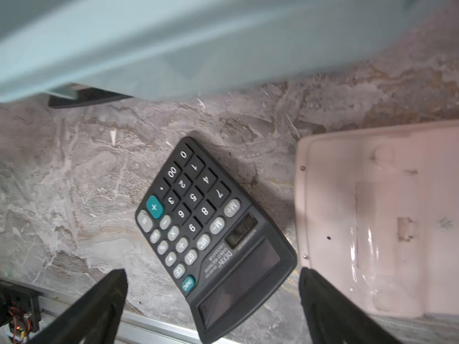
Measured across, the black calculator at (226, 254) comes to 14.9 cm.
